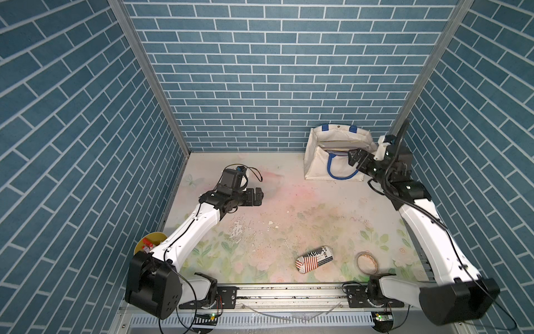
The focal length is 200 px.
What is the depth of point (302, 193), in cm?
104.5
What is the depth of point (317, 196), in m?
1.051
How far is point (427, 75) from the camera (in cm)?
88.9
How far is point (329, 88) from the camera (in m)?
0.961
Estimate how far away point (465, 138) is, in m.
0.718
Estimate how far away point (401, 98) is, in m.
1.006
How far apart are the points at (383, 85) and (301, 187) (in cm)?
62.3
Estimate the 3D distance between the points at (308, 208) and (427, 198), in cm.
55.2
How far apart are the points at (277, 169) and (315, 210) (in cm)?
32.2
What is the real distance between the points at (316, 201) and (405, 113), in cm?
63.8
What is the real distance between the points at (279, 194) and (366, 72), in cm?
68.8
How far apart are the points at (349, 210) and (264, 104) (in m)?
0.665
